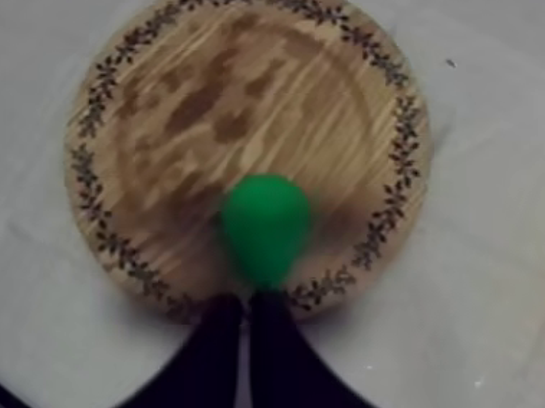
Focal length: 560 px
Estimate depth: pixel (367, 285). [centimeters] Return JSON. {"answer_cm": 41.9}
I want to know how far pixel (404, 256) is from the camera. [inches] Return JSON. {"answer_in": 17.2}
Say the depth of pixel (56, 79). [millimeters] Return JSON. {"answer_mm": 474}
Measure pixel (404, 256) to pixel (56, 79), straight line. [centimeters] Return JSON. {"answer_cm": 34.1}
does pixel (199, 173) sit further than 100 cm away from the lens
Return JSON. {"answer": false}
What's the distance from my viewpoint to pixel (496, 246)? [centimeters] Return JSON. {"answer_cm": 43.4}
